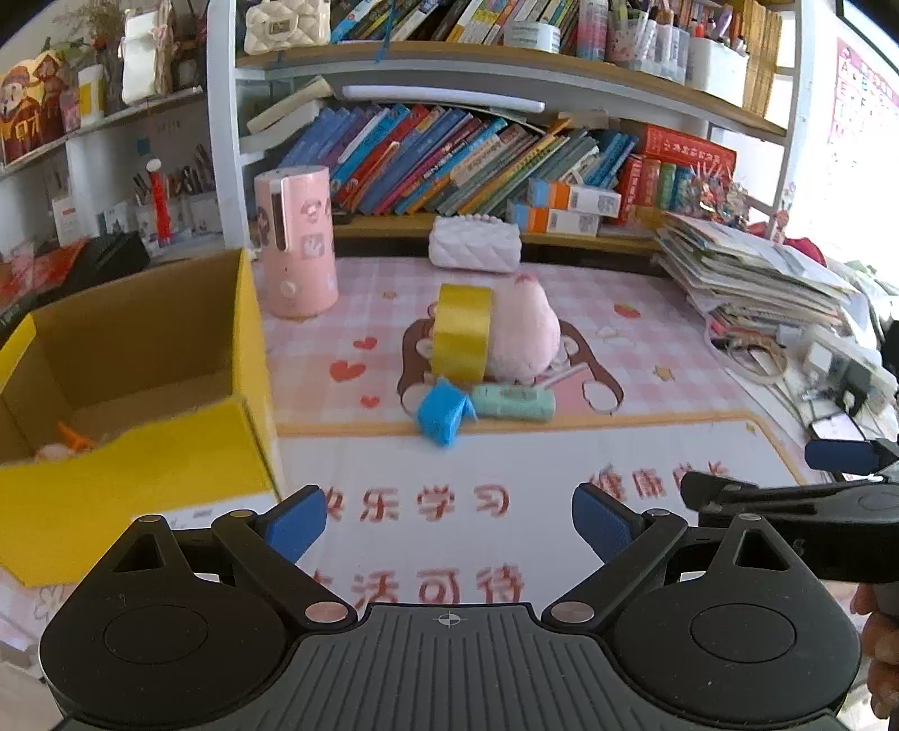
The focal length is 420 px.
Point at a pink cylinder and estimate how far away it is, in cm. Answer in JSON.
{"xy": [295, 242], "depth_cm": 39.4}
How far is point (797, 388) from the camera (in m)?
0.38
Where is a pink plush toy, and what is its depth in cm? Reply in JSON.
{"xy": [523, 332], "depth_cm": 33.3}
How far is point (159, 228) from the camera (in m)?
0.53
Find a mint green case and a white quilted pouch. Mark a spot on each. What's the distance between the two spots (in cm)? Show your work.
Mint green case: at (513, 402), depth ≈ 32.7 cm
White quilted pouch: at (475, 245), depth ≈ 53.0 cm
Offset across the image ≈ 20.0 cm
Depth offset = 53.0 - 32.7 = 20.3 cm
Distance = sqrt(offset across the image^2 + depth offset^2) = sqrt(20.0^2 + 20.3^2) = 28.5 cm
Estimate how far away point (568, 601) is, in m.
0.06
